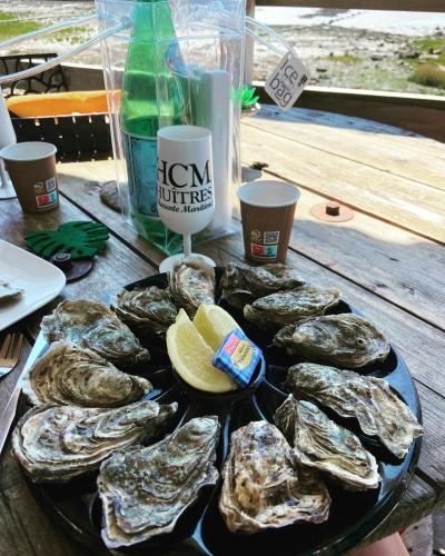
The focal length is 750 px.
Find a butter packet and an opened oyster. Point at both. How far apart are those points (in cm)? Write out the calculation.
Butter packet: at (237, 357), depth: about 51.9 cm
Opened oyster: at (81, 436), depth: about 47.7 cm
Difference in the image plane: about 11.0 cm
Depth difference = 51.9 - 47.7 = 4.2 cm
Distance = sqrt(difference in the image plane^2 + depth difference^2) = sqrt(11.0^2 + 4.2^2) = 11.8 cm
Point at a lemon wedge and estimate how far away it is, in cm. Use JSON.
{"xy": [195, 357], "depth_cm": 53.2}
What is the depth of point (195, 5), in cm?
69.9
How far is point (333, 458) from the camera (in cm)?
46.5
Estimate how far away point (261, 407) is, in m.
0.518
